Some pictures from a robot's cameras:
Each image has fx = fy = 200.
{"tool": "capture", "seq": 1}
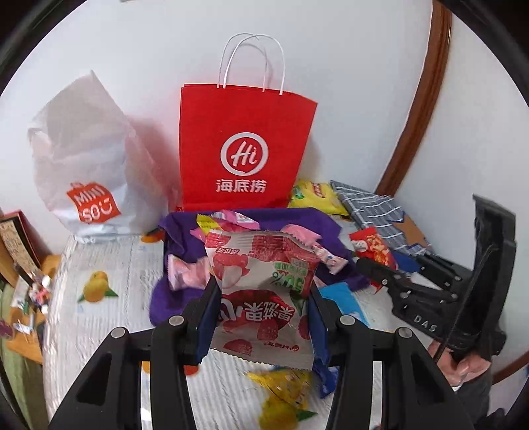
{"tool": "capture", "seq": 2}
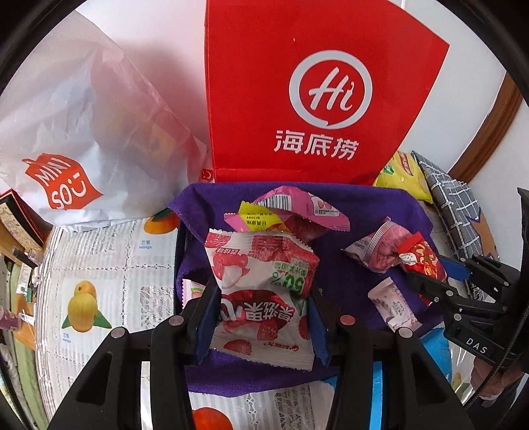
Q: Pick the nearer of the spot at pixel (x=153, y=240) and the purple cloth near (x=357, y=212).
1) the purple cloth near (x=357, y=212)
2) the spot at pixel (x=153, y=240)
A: 2
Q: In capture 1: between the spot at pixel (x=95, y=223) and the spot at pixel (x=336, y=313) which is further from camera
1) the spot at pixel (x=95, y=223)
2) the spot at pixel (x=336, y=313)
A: 1
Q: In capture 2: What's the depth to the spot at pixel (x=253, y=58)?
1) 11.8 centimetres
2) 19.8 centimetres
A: 1
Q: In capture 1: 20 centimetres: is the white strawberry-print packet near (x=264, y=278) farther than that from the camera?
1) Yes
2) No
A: 2
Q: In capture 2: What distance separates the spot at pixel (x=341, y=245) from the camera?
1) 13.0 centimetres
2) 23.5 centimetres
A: 2
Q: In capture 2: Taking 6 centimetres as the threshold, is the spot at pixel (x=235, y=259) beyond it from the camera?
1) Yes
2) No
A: 1
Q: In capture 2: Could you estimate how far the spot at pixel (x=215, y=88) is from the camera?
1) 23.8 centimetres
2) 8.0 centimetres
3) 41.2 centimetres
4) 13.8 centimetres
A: 4
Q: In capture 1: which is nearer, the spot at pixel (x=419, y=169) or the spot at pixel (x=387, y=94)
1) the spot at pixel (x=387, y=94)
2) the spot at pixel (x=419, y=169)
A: 1
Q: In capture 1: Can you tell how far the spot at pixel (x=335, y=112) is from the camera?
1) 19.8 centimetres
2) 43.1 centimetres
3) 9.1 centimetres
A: 2
